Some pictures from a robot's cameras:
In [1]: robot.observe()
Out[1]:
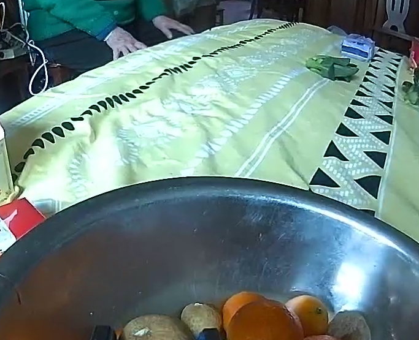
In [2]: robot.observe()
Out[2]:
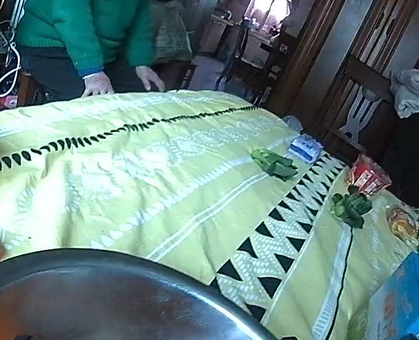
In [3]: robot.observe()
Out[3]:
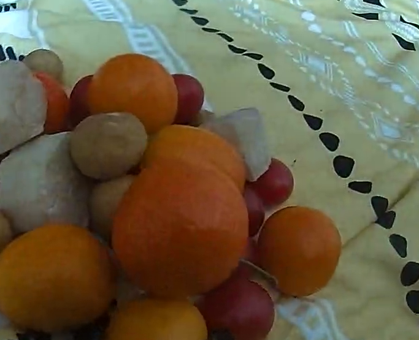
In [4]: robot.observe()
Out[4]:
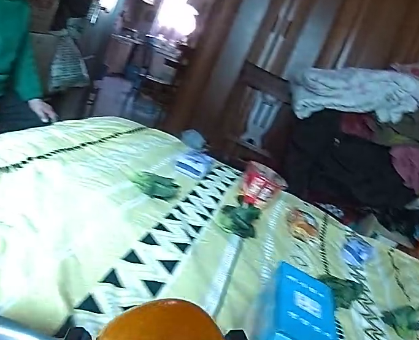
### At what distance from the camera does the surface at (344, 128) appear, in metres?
1.65 metres.

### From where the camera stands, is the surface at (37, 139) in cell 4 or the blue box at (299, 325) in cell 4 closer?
The blue box at (299, 325) in cell 4.

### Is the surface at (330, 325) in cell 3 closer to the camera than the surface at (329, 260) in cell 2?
Yes.

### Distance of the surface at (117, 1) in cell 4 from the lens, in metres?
2.46 metres.

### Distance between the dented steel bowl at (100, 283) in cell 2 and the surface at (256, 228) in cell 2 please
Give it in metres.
0.37 metres.

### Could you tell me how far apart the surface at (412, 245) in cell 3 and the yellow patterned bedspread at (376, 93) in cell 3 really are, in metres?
0.19 metres.

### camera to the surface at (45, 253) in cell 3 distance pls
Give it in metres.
0.10 metres.

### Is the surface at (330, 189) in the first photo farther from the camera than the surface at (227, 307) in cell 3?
Yes.

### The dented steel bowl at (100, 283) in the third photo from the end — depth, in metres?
0.26 metres.

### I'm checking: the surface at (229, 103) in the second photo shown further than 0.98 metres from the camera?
Yes.

